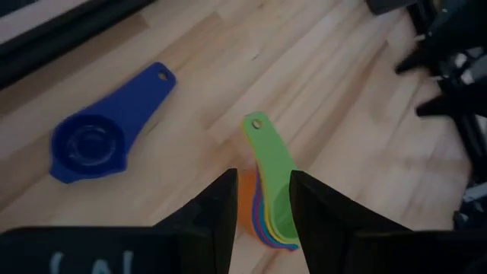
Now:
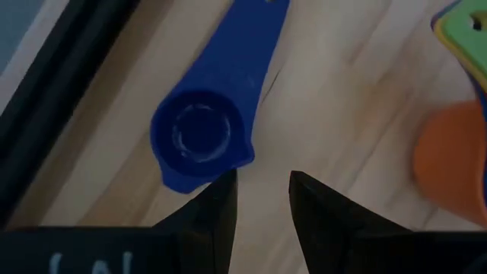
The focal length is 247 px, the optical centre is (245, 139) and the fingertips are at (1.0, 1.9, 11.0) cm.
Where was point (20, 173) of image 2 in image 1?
out of view
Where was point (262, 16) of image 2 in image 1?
[158, 87]
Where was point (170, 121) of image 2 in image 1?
[70, 131]
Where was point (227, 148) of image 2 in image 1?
[108, 159]
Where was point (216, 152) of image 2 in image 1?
[99, 161]
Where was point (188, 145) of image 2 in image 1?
[80, 151]
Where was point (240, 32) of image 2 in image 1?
[141, 92]
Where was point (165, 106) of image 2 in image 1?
[70, 120]
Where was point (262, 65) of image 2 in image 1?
[147, 112]
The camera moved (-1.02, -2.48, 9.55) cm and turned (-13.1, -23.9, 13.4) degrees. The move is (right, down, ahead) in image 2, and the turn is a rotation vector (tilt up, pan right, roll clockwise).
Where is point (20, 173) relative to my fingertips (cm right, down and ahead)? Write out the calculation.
Same point in image 1: out of view, so can't triangulate
Depth: about 13.3 cm
Right of the camera = (x - centre x) * depth / focal length = (20 - 245) * 13.3 / 247 = -12.1 cm
Down from the camera = (y - centre y) * depth / focal length = (173 - 139) * 13.3 / 247 = 1.8 cm
From the fingertips = (right, down, depth) - fingertips = (-12.1, 1.8, 13.3) - (1.0, 1.9, 11.0) = (-13.1, -0.1, 2.3) cm
Between the fingers? no
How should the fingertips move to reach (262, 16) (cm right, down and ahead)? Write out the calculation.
Same point in image 1: (158, 87)
Lens distortion: small
Corrected for the turn = (158, 87) rotated by (13.1, 23.9, -13.4) degrees = (246, 40)
Disparity in y = 40 - 16 = 24 px
Pixels from centre = 40 - 139 = -99 px
Depth = (focal length * move down - pixels from centre * move ahead) / disparity = (247 * (-2.48) - (-99) * 9.55) / 24 = (-612.56 - (-945.45)) / 24 = 332.89 / 24 = 13.9 cm
Right of the camera = (x - centre x) * depth / focal length = (262 - 245) * 13.9 / 247 = 1.0 cm
Down from the camera = (y - centre y) * depth / focal length = (16 - 139) * 13.9 / 247 = -6.9 cm
From the fingertips = (right, down, depth) - fingertips = (1.0, -6.9, 13.9) - (1.0, 1.9, 11.0) = (0.0, -8.8, 2.9) cm
Between the fingers? no
